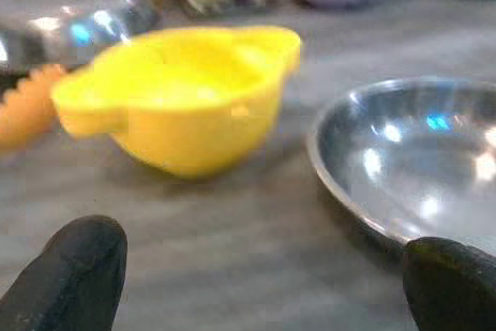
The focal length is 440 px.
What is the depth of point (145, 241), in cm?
20.8
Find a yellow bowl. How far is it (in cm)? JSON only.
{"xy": [183, 89], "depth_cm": 27.7}
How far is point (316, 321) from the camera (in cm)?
16.9
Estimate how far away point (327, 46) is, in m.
0.373
